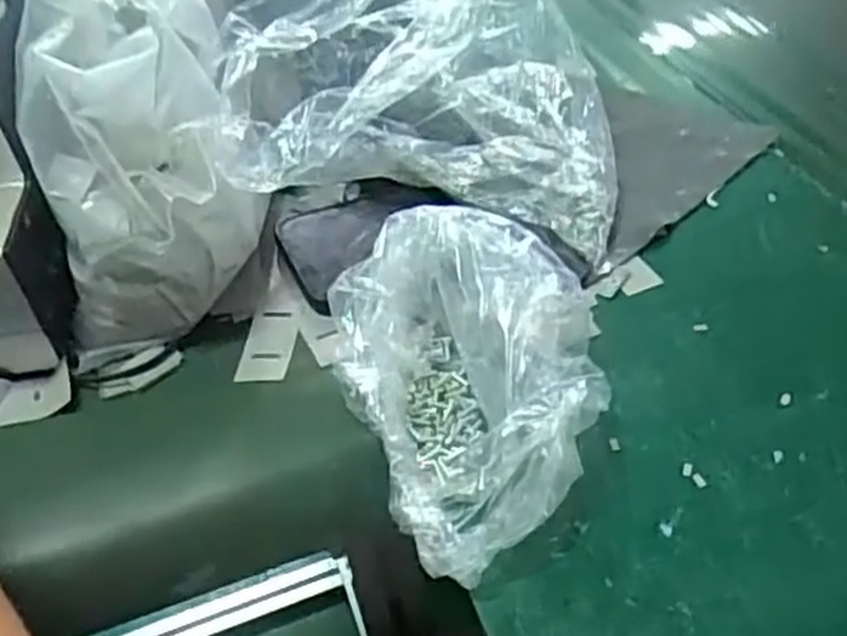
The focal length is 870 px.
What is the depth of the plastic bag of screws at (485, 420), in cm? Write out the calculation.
Edge pixels: (469, 206), (469, 589)
True size: about 16.5 cm
Apparent size = 589 - 206 = 383 px
Depth = focal length * true size / apparent size = 870 * 16.5 / 383 = 37.5 cm
